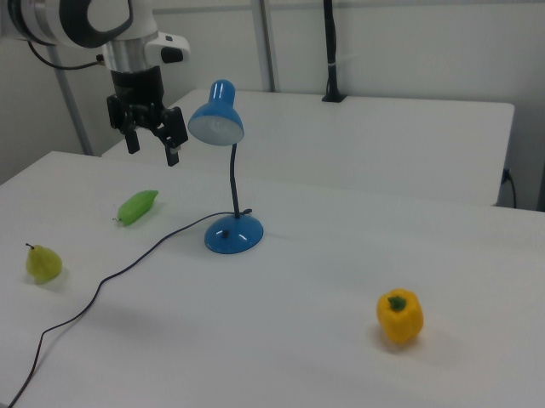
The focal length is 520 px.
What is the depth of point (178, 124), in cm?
82.6
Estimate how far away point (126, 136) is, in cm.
89.6
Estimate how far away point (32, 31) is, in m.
0.680
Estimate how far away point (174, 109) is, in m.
0.817
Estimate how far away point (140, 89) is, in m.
0.794
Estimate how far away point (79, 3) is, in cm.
63.9
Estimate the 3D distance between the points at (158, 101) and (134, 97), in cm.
4.0
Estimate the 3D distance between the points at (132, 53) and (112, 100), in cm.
13.7
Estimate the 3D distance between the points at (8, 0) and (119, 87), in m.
0.185
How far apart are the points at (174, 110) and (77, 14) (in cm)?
21.3
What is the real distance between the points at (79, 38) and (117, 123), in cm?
24.1
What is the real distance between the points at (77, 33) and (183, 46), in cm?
17.1
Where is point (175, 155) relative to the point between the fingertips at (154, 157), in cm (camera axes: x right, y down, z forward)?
4.4, 0.1, -3.9
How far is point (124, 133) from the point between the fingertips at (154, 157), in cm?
6.4
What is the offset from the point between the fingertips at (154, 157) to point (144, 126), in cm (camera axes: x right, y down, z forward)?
-0.6, -4.8, -4.8
